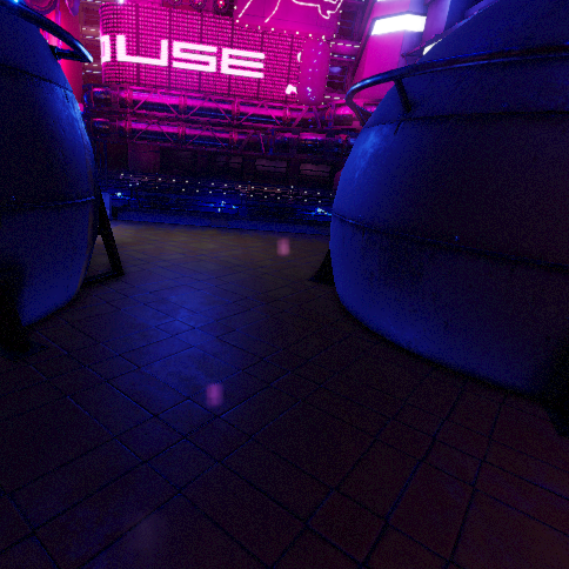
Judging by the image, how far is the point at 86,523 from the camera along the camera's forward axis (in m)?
2.39

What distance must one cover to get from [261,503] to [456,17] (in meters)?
38.7

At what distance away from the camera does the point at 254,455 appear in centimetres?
326

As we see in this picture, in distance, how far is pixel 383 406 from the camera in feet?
14.1

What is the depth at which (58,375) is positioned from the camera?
4005mm

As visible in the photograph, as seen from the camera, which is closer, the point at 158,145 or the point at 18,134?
the point at 18,134

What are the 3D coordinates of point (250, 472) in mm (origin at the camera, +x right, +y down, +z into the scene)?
(-290, 1595, 3065)

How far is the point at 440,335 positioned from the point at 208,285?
4562 mm

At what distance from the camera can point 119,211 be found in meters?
17.2

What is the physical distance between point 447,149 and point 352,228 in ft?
6.00

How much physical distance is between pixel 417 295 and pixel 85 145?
538 centimetres

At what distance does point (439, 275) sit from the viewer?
5044 millimetres

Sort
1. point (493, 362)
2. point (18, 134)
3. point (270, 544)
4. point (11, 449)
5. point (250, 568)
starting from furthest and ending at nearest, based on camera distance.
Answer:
1. point (493, 362)
2. point (18, 134)
3. point (11, 449)
4. point (270, 544)
5. point (250, 568)

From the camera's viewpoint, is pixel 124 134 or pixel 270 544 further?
pixel 124 134

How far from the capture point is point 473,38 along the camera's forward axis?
18.0 ft

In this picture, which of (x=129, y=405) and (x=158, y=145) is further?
(x=158, y=145)

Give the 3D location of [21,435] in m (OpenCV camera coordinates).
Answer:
(-2.33, 1.34, 3.07)

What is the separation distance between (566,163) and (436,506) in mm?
3629

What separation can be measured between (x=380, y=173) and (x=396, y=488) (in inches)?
169

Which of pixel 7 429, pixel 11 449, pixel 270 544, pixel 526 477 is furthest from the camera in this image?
pixel 526 477

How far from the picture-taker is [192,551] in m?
2.32

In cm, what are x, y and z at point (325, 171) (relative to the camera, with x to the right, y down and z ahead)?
(435, -1256, 4389)

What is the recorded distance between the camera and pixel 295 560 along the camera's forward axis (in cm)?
239
